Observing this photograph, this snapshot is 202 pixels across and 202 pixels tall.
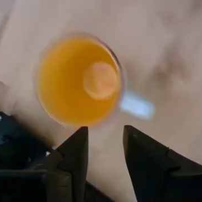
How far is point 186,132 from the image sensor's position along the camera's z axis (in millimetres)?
245

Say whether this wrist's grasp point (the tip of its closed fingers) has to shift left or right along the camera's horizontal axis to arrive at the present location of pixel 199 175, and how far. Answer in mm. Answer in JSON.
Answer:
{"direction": "right", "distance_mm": 22}

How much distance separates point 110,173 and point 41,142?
11.7 cm

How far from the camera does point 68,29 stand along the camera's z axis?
259 millimetres

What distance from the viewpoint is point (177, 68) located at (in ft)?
0.78

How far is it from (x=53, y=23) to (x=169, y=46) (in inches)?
6.45

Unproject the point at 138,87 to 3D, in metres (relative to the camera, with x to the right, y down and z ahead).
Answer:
(0.049, -0.018, 0.250)

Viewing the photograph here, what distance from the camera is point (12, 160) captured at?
253mm

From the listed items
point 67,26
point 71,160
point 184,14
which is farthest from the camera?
point 67,26

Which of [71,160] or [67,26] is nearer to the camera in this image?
[71,160]

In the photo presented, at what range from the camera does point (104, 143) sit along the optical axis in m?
0.27

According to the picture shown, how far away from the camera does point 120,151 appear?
26.7cm

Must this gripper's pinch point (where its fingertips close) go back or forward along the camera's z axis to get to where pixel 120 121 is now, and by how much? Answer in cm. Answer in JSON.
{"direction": "forward", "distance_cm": 15.2}

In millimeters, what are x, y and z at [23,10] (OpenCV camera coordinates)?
(-119, -139, 269)

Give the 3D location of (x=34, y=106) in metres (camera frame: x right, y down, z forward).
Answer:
(-0.108, 0.009, 0.287)

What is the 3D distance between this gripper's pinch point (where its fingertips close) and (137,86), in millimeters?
154

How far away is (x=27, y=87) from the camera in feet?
0.94

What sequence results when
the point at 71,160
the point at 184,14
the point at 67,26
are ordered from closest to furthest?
the point at 71,160
the point at 184,14
the point at 67,26

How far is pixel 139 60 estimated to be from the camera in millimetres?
245

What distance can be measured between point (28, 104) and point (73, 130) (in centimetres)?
8.7

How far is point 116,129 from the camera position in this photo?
0.26 m

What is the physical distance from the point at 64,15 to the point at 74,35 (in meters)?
0.03

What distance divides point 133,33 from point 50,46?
120 mm

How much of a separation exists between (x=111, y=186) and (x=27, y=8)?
300mm

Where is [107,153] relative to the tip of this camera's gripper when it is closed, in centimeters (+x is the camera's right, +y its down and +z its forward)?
(0.9, 5.8, 16.1)

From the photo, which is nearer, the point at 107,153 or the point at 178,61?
the point at 178,61

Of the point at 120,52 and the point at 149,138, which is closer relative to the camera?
the point at 149,138
